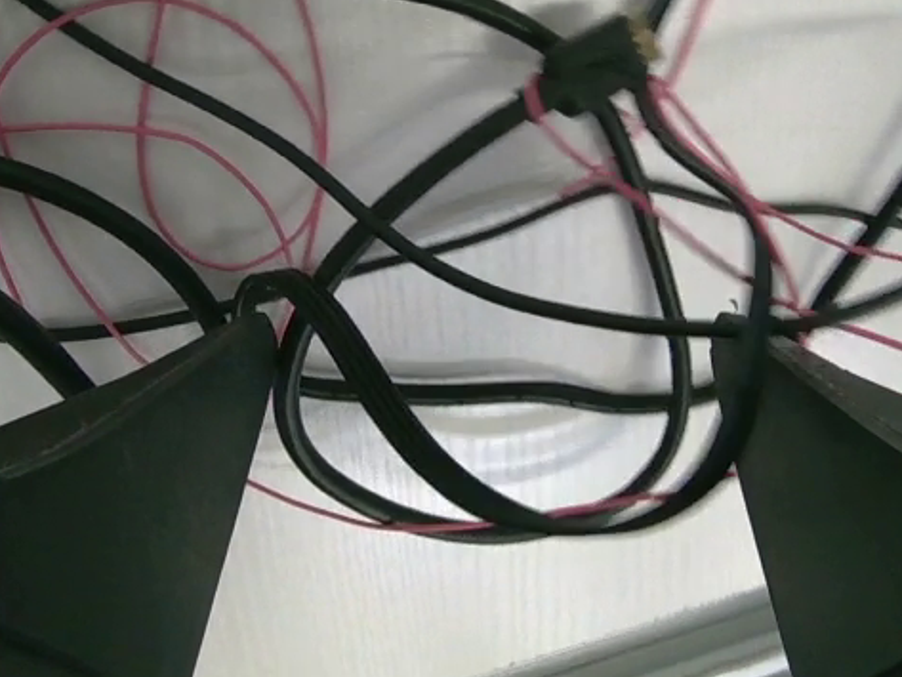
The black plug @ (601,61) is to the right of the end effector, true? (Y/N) Y
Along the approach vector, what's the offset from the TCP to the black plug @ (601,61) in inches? Close to 1.9 inches.
